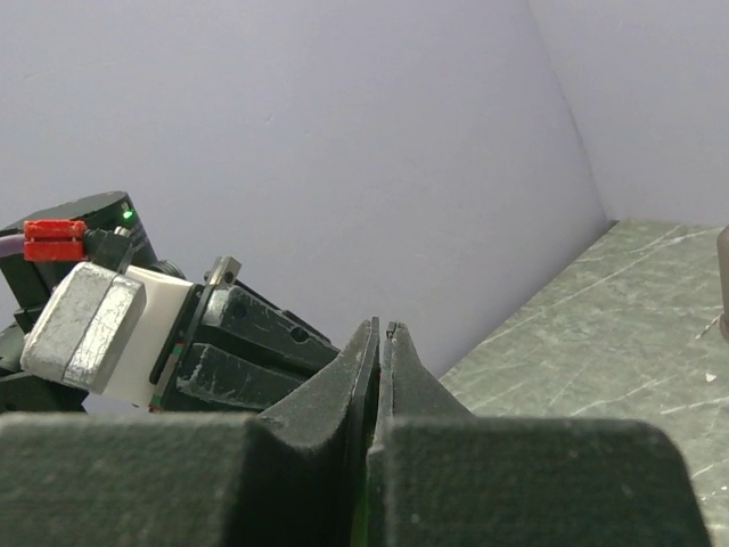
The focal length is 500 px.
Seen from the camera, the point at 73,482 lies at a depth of 3.2 centimetres.
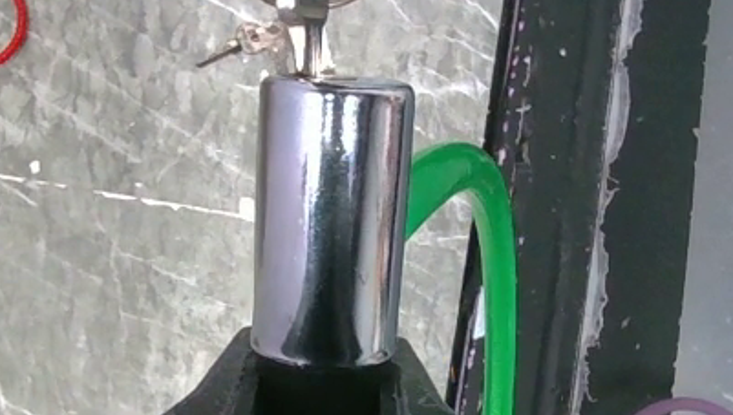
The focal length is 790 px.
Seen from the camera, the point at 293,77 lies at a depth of 10.5 centimetres.
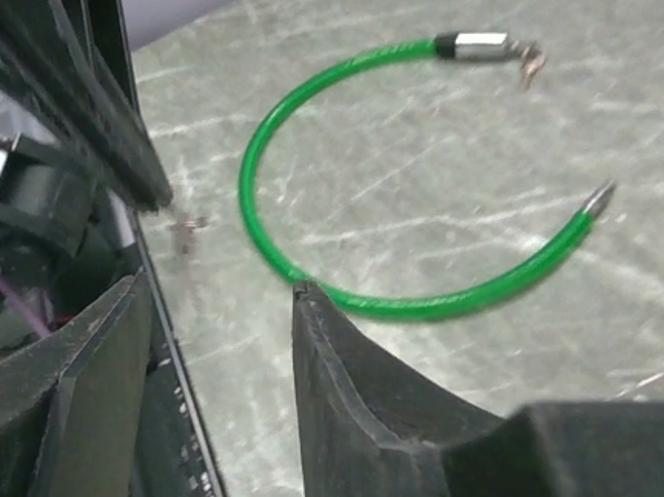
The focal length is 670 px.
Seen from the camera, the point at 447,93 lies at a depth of 57.0 centimetres.
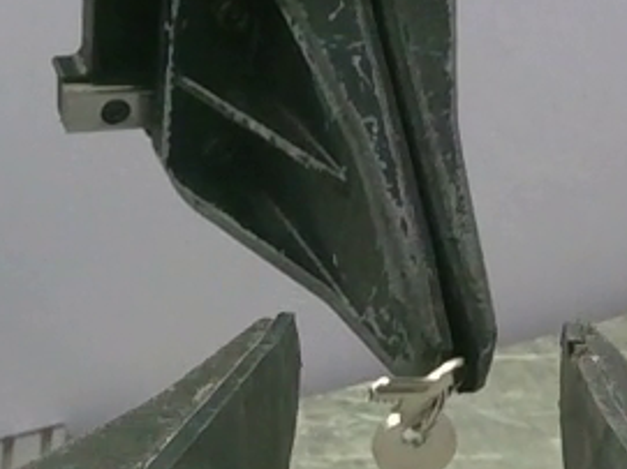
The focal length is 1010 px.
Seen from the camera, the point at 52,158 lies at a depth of 76.3 centimetres.
